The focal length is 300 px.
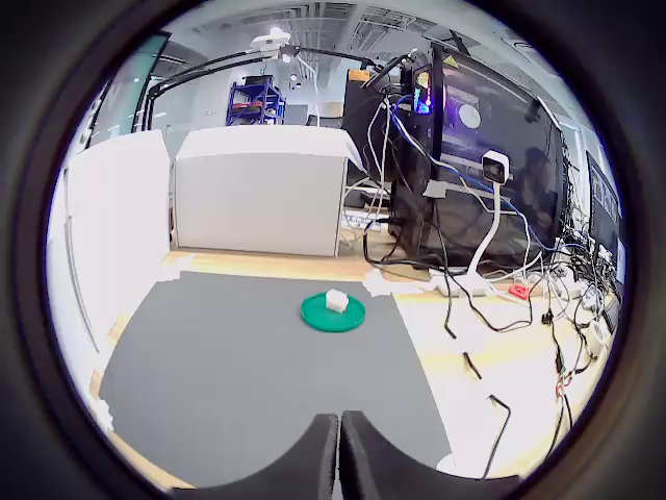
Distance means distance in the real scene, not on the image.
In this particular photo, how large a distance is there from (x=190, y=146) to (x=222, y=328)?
37.2 cm

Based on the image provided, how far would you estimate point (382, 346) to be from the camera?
0.33 metres

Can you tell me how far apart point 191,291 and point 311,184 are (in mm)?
272

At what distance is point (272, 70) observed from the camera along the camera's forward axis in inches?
186.60

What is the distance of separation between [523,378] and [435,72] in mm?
520

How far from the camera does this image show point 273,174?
19.26 inches

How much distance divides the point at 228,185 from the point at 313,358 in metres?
0.35

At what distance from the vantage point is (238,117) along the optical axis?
13.651ft

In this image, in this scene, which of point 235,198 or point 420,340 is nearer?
point 420,340

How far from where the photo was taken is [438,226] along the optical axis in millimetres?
514

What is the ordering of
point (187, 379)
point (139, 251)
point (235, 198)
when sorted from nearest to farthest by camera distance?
point (187, 379), point (139, 251), point (235, 198)

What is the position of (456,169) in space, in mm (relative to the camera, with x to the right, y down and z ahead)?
(213, -159, 460)

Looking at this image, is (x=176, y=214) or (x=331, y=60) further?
(x=331, y=60)

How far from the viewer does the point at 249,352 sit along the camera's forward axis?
11.90 inches

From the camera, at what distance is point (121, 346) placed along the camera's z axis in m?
0.24

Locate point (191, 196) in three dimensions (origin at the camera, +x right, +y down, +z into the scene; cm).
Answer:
(-28.0, -12.1, 49.4)

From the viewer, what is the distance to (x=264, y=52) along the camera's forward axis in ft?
1.33

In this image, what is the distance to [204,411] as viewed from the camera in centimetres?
20.6

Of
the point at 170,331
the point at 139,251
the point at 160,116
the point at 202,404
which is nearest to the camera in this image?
the point at 202,404

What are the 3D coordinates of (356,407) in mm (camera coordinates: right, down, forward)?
(19, 141, 244)

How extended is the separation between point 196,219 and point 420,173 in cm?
43.8

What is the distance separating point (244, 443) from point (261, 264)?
36.2 centimetres

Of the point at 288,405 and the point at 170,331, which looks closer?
the point at 288,405
